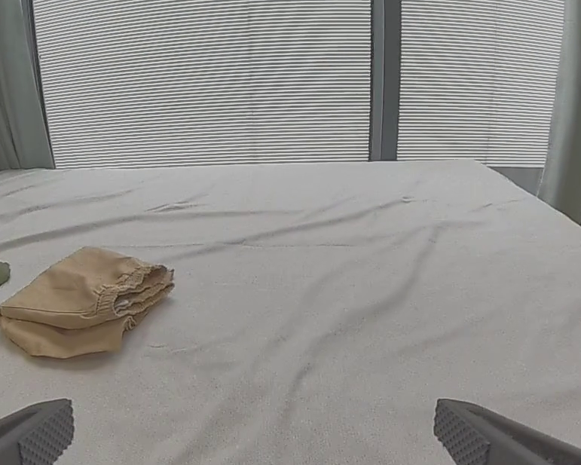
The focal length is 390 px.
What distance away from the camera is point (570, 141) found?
1305 mm

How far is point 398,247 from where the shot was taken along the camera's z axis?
772 mm

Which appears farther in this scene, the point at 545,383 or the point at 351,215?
the point at 351,215

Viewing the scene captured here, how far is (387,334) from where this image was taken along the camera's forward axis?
533 mm

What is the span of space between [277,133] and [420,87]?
55.7cm

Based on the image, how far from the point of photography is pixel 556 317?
0.543 meters

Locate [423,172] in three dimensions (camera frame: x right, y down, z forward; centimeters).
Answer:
(44.1, -19.5, 125.6)

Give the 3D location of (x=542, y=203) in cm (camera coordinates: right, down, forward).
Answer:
(70.5, -7.4, 99.4)

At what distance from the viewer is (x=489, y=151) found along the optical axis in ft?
4.689

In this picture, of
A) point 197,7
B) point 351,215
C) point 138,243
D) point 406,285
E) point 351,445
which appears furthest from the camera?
point 197,7

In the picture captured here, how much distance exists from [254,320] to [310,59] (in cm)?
112.9

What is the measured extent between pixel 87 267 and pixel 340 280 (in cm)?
44.6

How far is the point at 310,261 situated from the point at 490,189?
27.43 inches

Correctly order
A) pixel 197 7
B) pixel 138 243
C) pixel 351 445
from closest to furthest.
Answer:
pixel 351 445
pixel 138 243
pixel 197 7

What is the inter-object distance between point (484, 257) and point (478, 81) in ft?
2.969

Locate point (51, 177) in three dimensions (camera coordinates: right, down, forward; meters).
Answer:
(-0.868, -0.195, 1.259)

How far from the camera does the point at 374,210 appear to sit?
952mm

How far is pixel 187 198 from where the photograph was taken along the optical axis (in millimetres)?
1045

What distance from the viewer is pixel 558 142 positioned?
4.348 feet

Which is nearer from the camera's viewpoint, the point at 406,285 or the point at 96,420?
the point at 96,420

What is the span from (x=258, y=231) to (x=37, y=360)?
1.645ft

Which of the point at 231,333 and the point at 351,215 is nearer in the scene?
the point at 231,333

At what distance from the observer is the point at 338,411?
16.22 inches
